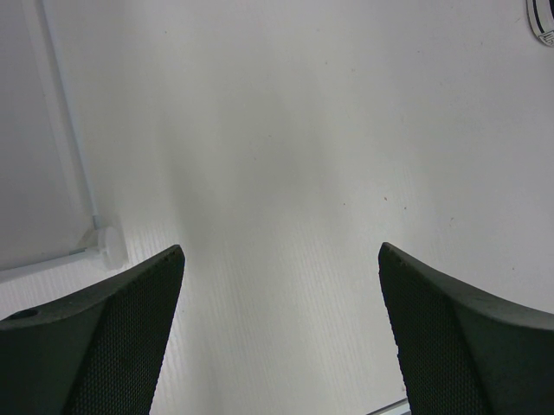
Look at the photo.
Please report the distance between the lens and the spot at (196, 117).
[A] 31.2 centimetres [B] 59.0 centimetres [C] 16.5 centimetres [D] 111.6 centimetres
A
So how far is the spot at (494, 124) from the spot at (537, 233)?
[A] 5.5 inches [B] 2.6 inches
A
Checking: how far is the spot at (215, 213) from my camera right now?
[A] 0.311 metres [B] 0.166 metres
A
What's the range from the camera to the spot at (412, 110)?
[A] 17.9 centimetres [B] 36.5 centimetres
B
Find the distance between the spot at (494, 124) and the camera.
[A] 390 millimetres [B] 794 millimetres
A
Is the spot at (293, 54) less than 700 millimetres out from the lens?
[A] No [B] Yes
B
